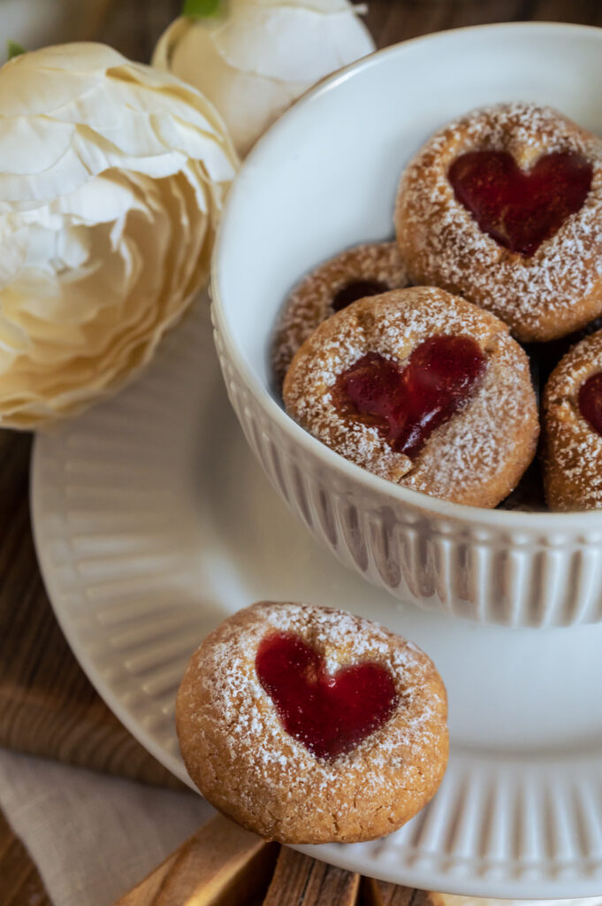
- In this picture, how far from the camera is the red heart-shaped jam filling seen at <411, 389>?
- Around 274 millimeters.
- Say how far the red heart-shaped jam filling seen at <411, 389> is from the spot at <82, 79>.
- Around 94 millimeters.
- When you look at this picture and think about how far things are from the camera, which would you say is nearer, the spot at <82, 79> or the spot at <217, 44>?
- The spot at <82, 79>.
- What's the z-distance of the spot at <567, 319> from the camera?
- Around 283 millimeters.
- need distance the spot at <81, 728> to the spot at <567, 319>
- Around 132 millimeters.
